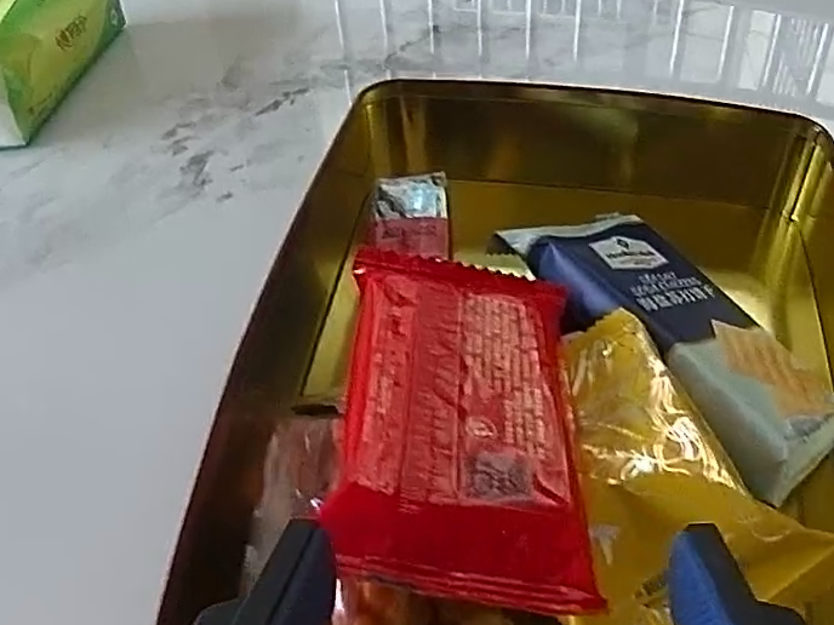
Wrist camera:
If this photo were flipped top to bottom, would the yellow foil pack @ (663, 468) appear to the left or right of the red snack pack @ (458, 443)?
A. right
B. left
A. right
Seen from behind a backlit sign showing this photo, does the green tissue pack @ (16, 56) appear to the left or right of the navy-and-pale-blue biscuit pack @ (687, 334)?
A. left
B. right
B. right
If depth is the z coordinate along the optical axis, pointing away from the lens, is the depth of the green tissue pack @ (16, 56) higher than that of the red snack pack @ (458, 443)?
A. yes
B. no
A. yes
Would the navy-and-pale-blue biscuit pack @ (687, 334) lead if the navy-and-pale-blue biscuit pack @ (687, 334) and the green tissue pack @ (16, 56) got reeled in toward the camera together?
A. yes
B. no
A. yes
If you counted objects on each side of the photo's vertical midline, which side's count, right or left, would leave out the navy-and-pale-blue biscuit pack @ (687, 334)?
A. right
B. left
B. left
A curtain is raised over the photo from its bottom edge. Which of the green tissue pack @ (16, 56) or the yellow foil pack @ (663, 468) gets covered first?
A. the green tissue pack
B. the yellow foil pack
B. the yellow foil pack
